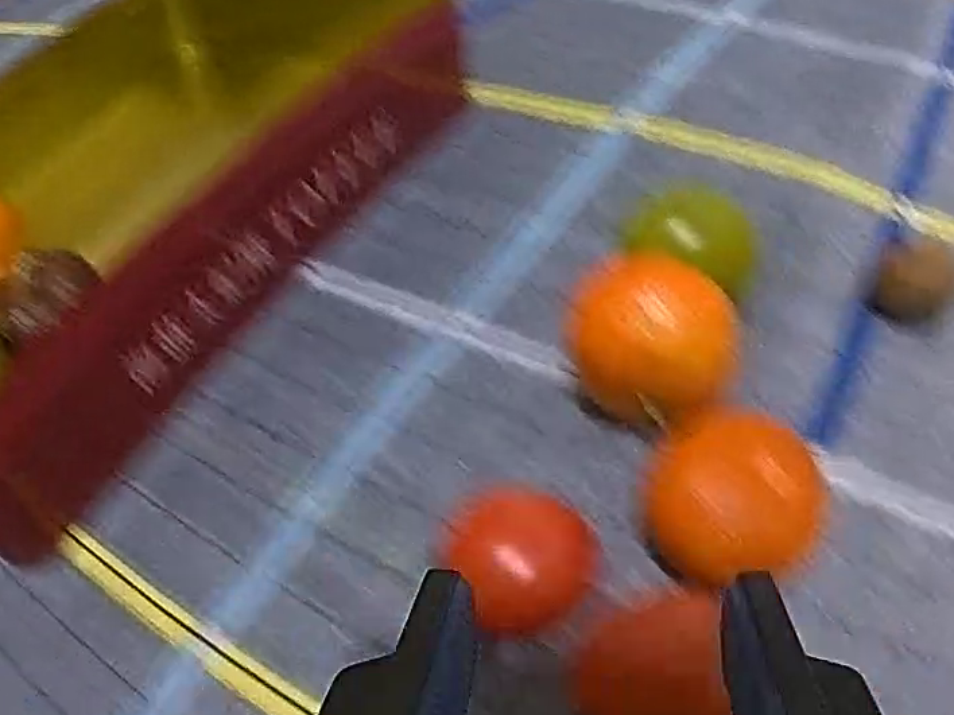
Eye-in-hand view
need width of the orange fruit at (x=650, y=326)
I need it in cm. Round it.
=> 4 cm.
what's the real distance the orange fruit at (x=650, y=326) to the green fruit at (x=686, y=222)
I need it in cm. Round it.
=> 4 cm.
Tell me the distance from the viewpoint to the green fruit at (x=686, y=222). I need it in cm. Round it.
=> 20 cm.
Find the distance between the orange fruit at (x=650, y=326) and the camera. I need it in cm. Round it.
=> 18 cm.
